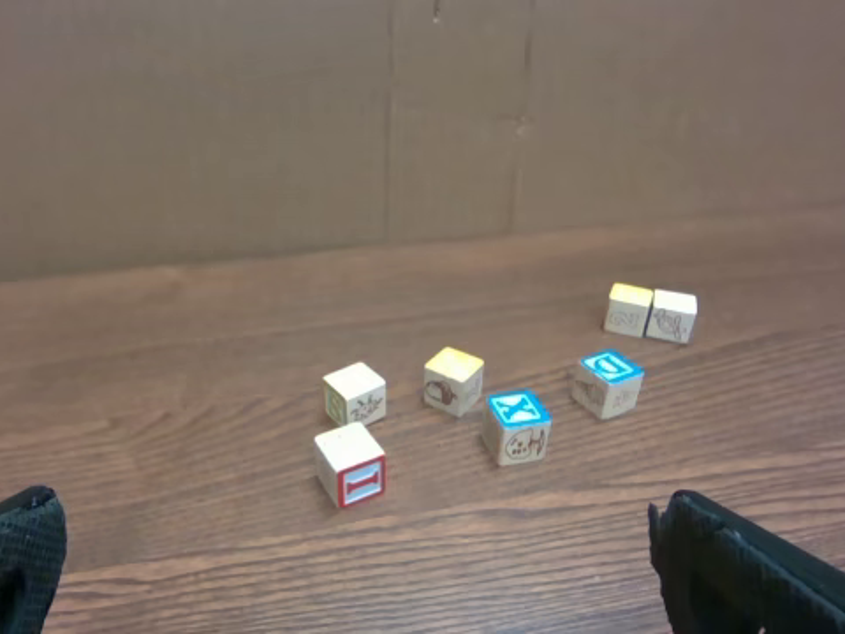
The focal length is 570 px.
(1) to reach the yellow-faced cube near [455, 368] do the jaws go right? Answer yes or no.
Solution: yes
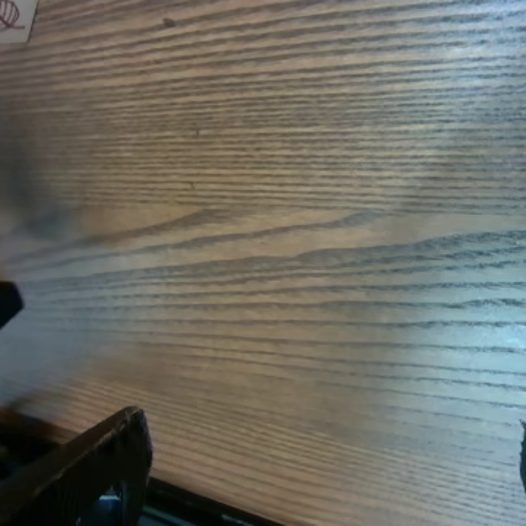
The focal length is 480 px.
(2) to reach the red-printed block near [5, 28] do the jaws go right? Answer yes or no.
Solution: no
